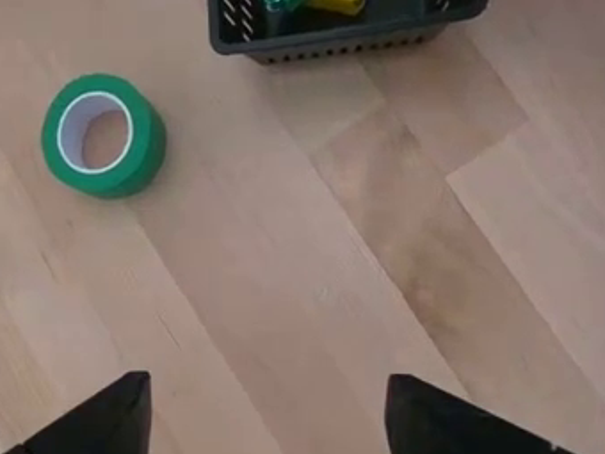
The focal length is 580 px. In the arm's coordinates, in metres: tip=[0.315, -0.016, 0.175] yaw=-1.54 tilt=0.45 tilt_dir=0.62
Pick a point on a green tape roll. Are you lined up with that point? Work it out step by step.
Green tape roll: at (98, 95)
Going straight down, the gripper lands at: (338, 341)
Offset right in the picture ≈ -0.120 m
Offset up in the picture ≈ 0.126 m
Picture right, in the arm's axes = (cos(yaw), sin(yaw)) = (cos(-1.54), sin(-1.54)) = (0.031, -1.000)
Picture up, in the arm's axes = (-sin(yaw), cos(yaw)) = (1.000, 0.031)
Move = offset right * picture right + offset up * picture up = -0.120 * (0.031, -1.000) + 0.126 * (1.000, 0.031) = (0.122, 0.124) m
Goal = tip + move = (0.315, -0.016) + (0.122, 0.124) = (0.437, 0.108) m
Length of the move = sqrt(0.122^2 + 0.124^2) = 0.174 m
Lined up (within 0.02 m)? 0.174 >= 0.02, so no
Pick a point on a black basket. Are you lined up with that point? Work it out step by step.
Black basket: at (322, 34)
Going straight down, the gripper lands at: (338, 341)
Offset right in the picture ≈ -0.004 m
Offset up in the picture ≈ 0.135 m
Picture right, in the arm's axes = (cos(yaw), sin(yaw)) = (cos(-1.54), sin(-1.54)) = (0.031, -1.000)
Picture up, in the arm's axes = (-sin(yaw), cos(yaw)) = (1.000, 0.031)
Move = offset right * picture right + offset up * picture up = -0.004 * (0.031, -1.000) + 0.135 * (1.000, 0.031) = (0.135, 0.008) m
Goal = tip + move = (0.315, -0.016) + (0.135, 0.008) = (0.450, -0.008) m
Length of the move = sqrt(0.135^2 + 0.008^2) = 0.135 m
Lined up (within 0.02 m)? 0.135 >= 0.02, so no
